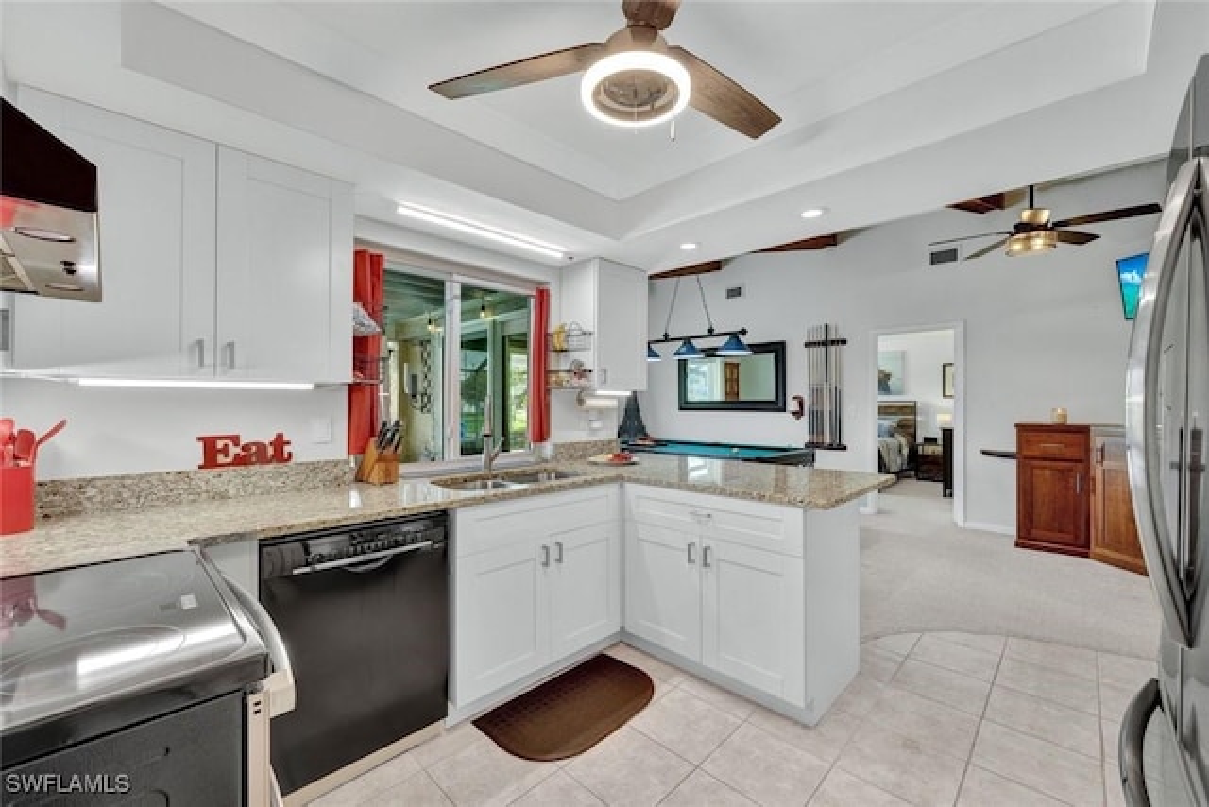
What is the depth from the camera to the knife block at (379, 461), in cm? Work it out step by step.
Edges: (375, 437), (375, 485)
Real size parallel to the image plane ≈ 23.5 cm
Size in pixels = 485 - 437 = 48 px
Focal length ≈ 520 px
Distance from the camera = focal length * real size / size in pixels = 520 * 23.5 / 48 = 254.6 cm
